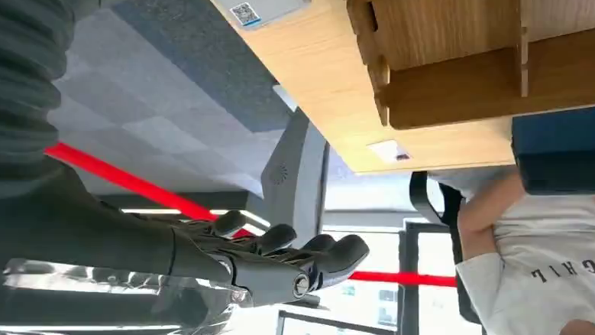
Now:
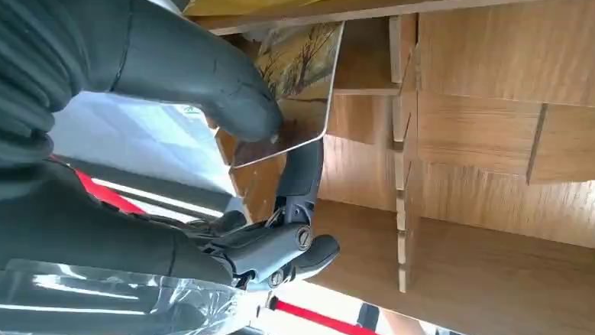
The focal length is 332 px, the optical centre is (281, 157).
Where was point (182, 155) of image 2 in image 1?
[193, 162]
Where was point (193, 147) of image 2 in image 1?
[203, 151]
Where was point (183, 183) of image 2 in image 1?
[200, 191]
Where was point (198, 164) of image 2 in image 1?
[211, 166]
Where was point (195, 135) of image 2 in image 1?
[203, 137]
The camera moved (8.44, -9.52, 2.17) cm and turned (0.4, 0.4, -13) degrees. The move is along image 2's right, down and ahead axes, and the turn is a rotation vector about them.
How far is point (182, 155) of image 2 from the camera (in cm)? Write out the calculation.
Same point in image 1: (193, 162)
Lens distortion: small
Without the rotation = (193, 162) rotated by (-0.4, -0.4, 13) degrees = (191, 144)
Shift in y = 144 - 155 = -11 px
Pixels from centre = 144 - 157 = -13 px
Depth = (focal length × move down - pixels from centre × move ahead) / shift = (332 × (-9.52) - (-13) × 2.17) / (-11) = (-3160.64 - (-28.21)) / (-11) = -3132.43 / (-11) = 284.8 cm
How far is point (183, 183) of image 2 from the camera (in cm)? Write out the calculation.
Same point in image 1: (200, 191)
Lens distortion: small
Without the rotation = (200, 191) rotated by (-0.4, -0.4, 13) degrees = (192, 174)
Shift in x = 192 - 183 = 9 px, too small to triangulate
Depth ≈ 354.8 cm
